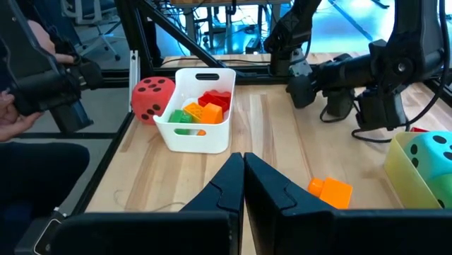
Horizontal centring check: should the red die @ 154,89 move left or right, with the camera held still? right
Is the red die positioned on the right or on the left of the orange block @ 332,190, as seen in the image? left
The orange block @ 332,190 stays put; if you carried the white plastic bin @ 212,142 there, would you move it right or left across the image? right
